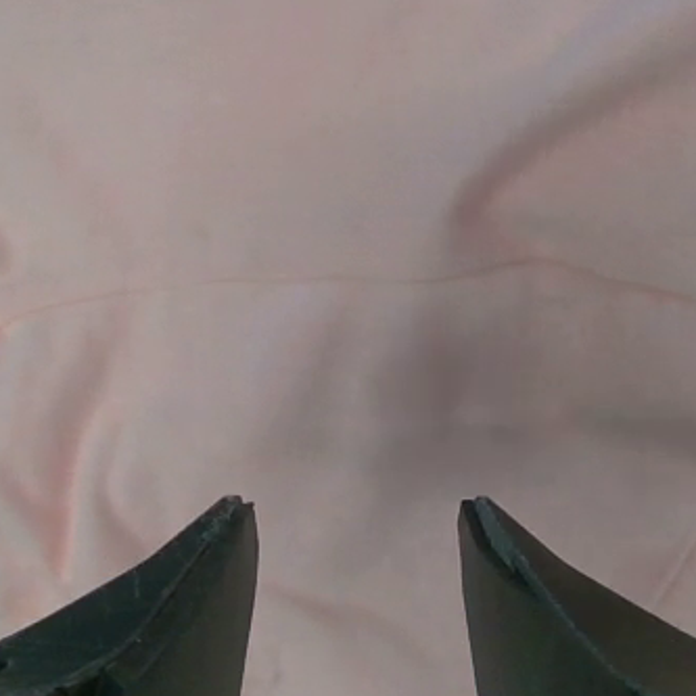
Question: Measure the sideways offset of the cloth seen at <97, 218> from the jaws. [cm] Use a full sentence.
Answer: The left/right gap between the gripper fingers and the cloth seen at <97, 218> measures 6.6 centimetres left.

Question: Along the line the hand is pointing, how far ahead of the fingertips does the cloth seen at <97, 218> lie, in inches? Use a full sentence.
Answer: The fingertips would draw even with the cloth seen at <97, 218> after a forward move of 3.5 inches.

